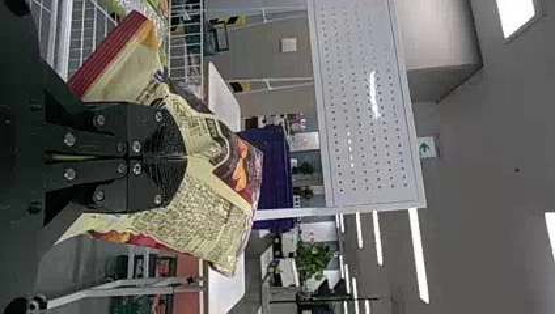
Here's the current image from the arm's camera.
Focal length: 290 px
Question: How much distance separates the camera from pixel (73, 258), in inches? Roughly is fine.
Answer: 57 in

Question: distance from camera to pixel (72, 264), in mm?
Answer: 1423 mm

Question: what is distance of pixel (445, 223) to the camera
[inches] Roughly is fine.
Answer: 116 in

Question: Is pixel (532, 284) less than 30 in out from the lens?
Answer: no

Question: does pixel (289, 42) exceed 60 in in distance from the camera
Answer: yes

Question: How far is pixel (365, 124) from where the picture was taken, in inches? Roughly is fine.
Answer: 23 in

